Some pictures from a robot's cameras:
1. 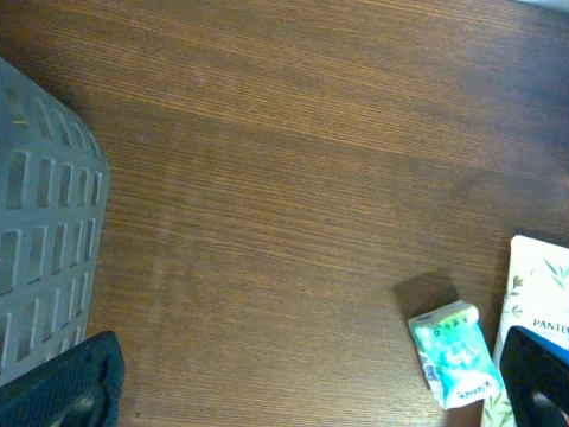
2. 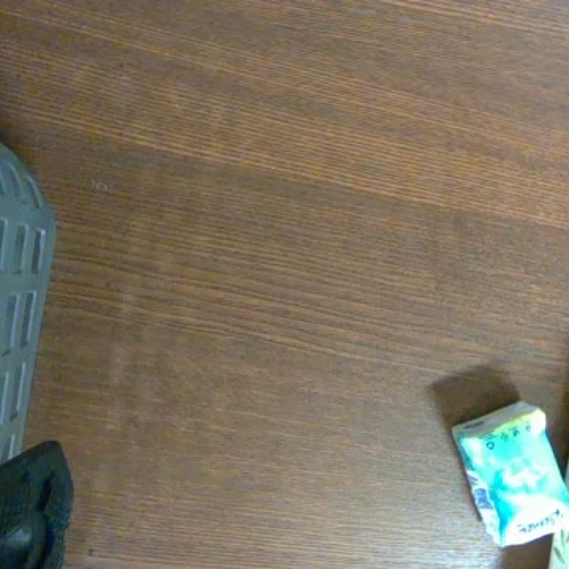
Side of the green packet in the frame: right.
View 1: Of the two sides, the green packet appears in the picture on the right.
